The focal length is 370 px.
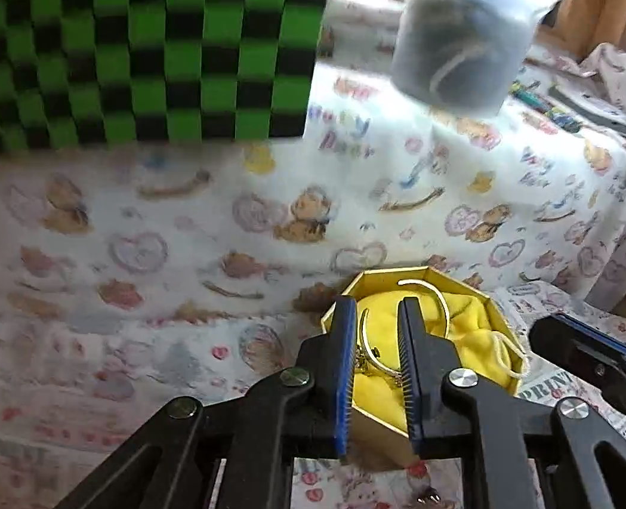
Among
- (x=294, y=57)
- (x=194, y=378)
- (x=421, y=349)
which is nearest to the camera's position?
(x=421, y=349)

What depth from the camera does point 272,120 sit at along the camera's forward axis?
0.432 feet

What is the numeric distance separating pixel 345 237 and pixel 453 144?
0.08 m

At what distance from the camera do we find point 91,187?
15.5cm

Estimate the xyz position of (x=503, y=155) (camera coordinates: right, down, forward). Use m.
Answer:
(0.110, -0.056, 0.186)

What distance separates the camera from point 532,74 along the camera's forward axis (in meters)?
0.26

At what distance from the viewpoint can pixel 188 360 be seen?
0.703 feet

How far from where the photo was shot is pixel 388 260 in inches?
9.16

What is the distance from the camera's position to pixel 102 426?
0.17 m

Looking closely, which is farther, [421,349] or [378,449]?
[378,449]

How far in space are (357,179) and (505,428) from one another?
146 millimetres

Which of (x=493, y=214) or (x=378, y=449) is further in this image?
(x=493, y=214)

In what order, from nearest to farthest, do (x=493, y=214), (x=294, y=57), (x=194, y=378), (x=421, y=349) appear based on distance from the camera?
(x=421, y=349) → (x=294, y=57) → (x=194, y=378) → (x=493, y=214)

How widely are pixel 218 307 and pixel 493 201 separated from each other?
7.59 inches

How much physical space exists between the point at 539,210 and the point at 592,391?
151 mm

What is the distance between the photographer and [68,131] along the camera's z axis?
0.374 feet

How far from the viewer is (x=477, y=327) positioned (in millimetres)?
213

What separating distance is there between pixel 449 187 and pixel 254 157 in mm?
114

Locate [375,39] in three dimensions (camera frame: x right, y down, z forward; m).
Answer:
(0.041, -0.155, 0.229)

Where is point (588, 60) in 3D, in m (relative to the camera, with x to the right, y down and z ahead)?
(0.304, -0.214, 0.281)

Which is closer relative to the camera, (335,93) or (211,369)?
(335,93)

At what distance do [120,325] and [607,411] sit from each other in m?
0.35

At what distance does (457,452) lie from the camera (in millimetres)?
68
